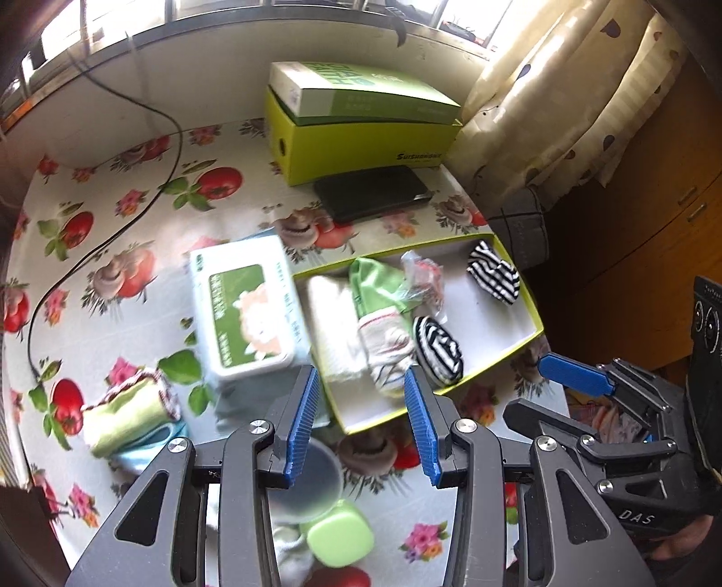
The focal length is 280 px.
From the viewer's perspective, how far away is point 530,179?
0.425m

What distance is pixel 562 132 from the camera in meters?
0.334

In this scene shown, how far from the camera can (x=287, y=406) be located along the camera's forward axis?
0.092 m

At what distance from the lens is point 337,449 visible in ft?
0.769

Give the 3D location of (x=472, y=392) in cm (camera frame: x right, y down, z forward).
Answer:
(12.8, 10.1, 28.7)

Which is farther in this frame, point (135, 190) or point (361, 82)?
point (135, 190)

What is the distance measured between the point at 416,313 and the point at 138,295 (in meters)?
0.311

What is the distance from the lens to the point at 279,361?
0.190 metres

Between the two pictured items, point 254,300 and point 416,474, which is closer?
point 254,300

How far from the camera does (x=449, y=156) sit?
1.454ft

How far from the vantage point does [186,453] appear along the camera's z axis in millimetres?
62

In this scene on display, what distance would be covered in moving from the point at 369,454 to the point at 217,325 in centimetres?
18.0

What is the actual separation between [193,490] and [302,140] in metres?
0.331

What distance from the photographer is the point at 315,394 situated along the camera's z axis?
0.112 metres

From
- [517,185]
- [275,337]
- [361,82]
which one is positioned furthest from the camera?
[517,185]

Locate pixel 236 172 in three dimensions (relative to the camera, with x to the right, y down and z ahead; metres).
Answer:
(-0.174, -0.185, 0.334)

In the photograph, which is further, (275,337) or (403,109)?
(403,109)

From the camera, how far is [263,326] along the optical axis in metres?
0.198

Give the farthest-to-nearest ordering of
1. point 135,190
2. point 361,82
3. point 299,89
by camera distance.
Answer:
point 135,190
point 361,82
point 299,89

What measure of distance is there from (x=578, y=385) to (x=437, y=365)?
0.450 ft

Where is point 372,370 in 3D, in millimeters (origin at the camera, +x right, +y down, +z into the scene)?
(11, 59, 241)

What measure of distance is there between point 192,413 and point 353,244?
0.257 metres

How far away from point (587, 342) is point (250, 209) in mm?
1090
